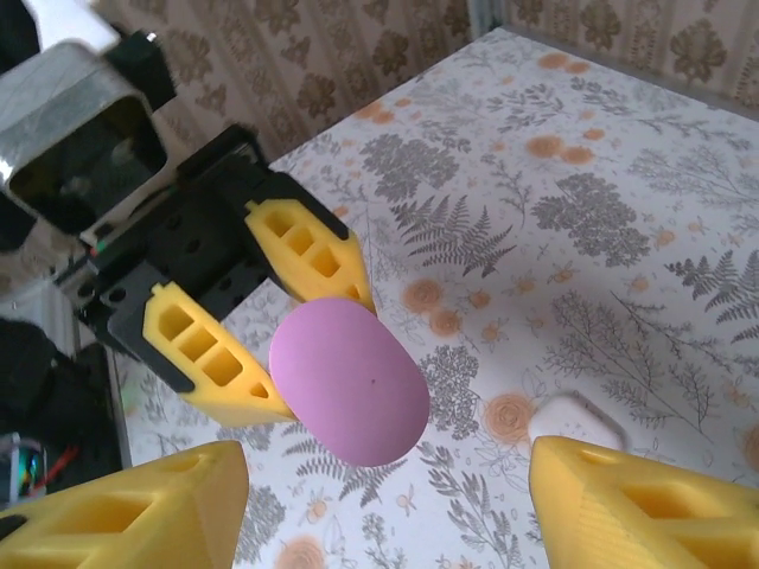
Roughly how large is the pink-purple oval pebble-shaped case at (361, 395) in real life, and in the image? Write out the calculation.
Physical size ≈ 5.8 cm
Edge pixels: (291, 314), (409, 450)
Size in pixels = √((409 - 291)² + (450 - 314)²) = 180 px
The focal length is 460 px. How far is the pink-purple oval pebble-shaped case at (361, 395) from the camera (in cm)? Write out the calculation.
Distance = focal length · physical size / size in pixels = 460 · 5.8 / 180 = 14.8 cm
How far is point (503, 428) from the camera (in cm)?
35.8
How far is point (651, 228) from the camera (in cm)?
42.6
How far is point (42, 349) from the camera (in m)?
0.41
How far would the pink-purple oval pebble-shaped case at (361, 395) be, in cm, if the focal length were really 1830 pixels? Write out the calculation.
Distance = focal length · physical size / size in pixels = 1830 · 5.8 / 180 = 59.0 cm
